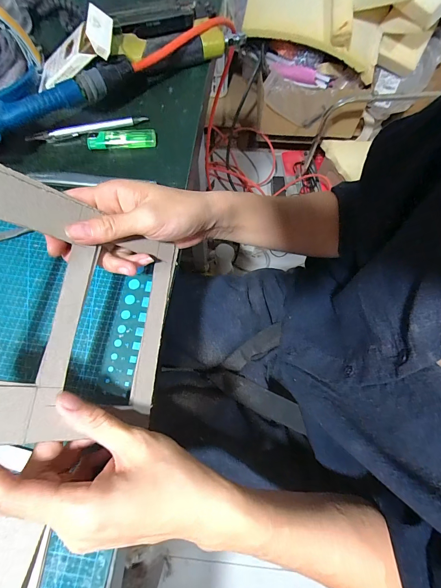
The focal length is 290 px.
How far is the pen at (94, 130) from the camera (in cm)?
34.3
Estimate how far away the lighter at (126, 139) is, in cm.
33.8
